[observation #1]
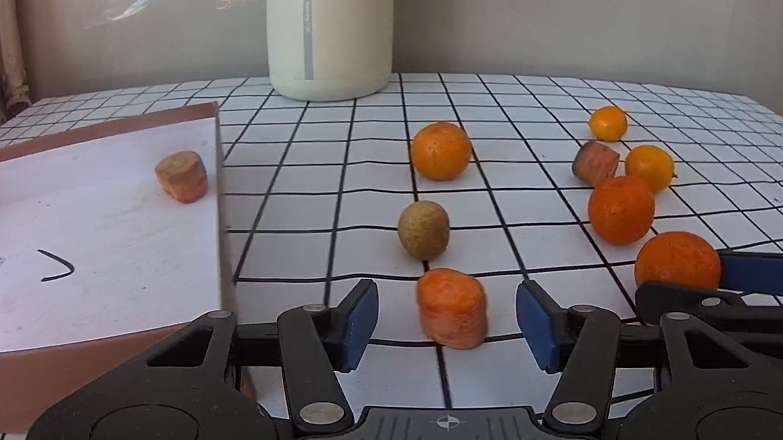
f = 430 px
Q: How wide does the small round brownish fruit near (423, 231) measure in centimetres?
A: 2.5
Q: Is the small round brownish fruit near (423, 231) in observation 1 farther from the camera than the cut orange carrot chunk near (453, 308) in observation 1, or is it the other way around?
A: small round brownish fruit
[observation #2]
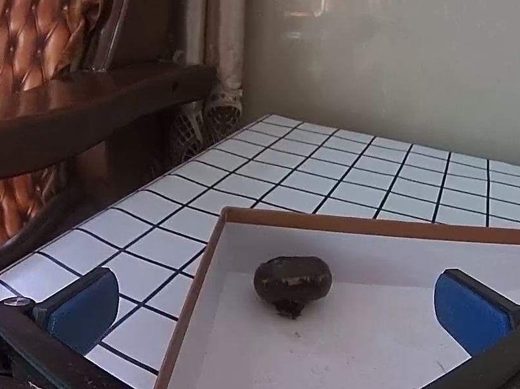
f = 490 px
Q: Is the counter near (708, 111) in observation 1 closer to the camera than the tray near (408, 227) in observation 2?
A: no
